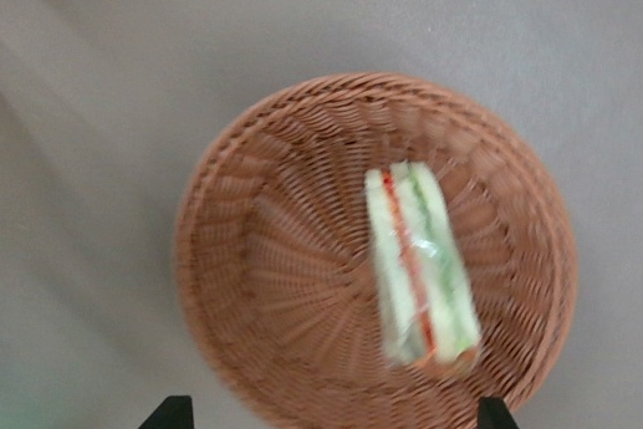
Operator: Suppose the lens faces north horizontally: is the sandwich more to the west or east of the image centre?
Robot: East.
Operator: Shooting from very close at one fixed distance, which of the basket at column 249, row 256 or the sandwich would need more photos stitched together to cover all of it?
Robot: The basket.
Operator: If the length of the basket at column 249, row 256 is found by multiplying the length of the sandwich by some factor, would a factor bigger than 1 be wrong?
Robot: No.
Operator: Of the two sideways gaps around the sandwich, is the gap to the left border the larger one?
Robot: Yes.
